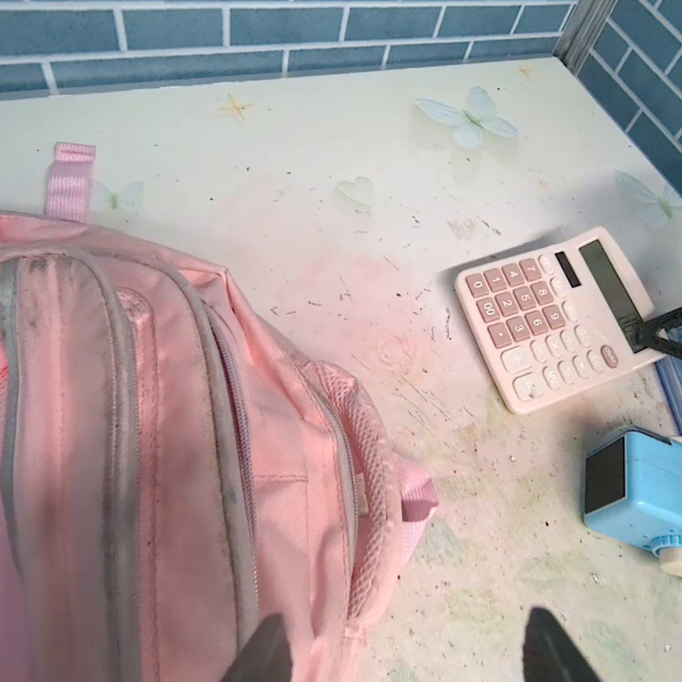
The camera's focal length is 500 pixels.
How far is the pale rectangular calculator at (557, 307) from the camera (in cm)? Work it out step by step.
Physical span ≈ 11.8 cm
Opposite edges: (534, 249), (590, 387)
Span in pixels = √((590 − 534)² + (387 − 249)²) = 149 px
Distance = focal length × physical span / span in pixels = 500 × 11.8 / 149 = 39.6 cm
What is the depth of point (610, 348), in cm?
39.5
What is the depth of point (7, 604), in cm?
20.8
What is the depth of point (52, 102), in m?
0.409
